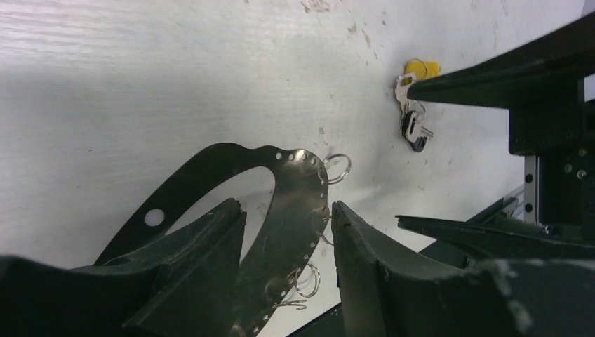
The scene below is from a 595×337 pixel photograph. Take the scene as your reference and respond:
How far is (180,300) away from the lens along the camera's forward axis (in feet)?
0.241

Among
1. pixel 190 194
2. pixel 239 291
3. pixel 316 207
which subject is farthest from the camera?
pixel 316 207

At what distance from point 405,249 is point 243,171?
10.4 cm

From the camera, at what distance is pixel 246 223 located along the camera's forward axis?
0.589 feet

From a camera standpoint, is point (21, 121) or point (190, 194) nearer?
point (21, 121)

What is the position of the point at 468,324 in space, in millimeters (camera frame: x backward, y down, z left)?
(-36, 18, -21)

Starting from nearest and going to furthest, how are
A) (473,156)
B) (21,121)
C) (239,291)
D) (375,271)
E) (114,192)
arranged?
1. (375,271)
2. (21,121)
3. (114,192)
4. (239,291)
5. (473,156)

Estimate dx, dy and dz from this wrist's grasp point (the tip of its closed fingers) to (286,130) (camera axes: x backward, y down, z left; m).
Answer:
(-0.031, -0.041, 0.000)

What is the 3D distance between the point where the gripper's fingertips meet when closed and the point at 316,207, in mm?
67

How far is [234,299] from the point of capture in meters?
0.184

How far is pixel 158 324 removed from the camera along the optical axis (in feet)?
0.208

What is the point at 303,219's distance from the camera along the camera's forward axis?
20.8cm

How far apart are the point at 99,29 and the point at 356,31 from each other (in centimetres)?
14.7

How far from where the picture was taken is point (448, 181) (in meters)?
0.342

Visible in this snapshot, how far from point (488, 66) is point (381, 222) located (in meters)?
0.148

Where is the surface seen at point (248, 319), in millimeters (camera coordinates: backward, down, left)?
(-196, 95, 31)

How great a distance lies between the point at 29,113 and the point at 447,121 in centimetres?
32.2

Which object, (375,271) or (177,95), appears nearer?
(375,271)

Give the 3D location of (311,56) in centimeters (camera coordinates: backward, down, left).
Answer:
(-17.9, -6.8, -0.9)

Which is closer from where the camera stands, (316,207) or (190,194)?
(190,194)

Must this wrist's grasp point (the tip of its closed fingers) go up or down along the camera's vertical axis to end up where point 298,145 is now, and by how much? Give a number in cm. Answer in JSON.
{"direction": "up", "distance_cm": 3.3}

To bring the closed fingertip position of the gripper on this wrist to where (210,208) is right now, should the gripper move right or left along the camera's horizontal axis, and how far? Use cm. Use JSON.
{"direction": "left", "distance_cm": 4.0}

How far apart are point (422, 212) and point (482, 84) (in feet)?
0.552

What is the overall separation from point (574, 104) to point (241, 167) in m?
0.194

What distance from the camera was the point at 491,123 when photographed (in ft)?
1.272

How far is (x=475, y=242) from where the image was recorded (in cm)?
17.0

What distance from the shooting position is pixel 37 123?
10.8 centimetres
